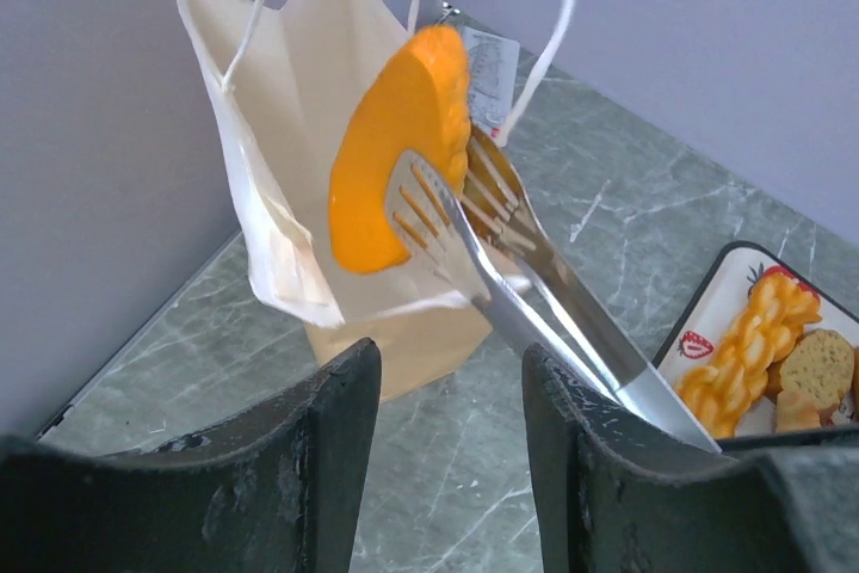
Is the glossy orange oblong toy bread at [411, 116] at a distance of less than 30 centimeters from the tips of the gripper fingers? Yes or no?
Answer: Yes
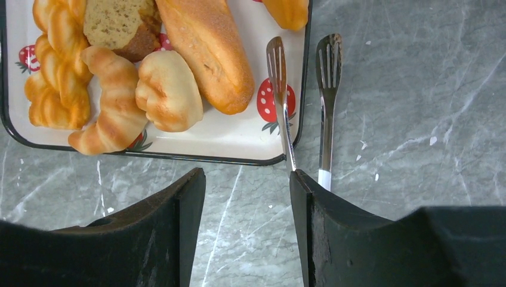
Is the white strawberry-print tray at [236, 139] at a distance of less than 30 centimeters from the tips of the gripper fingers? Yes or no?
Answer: Yes
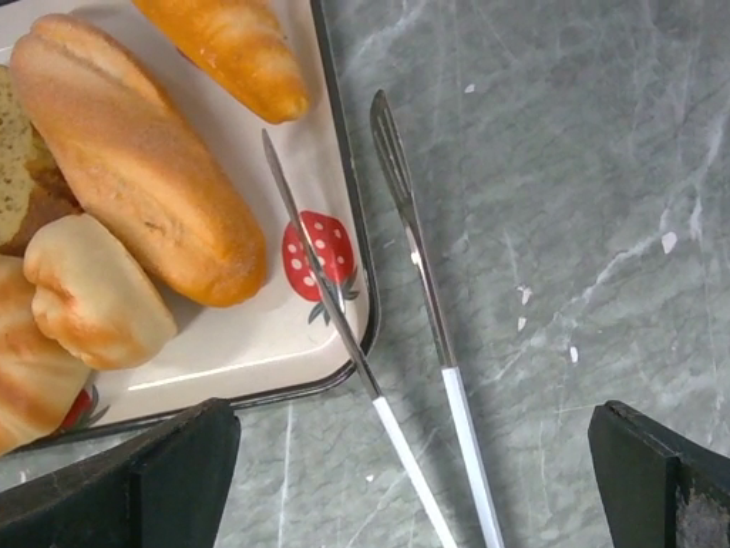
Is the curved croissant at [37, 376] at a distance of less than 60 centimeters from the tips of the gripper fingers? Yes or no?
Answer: Yes
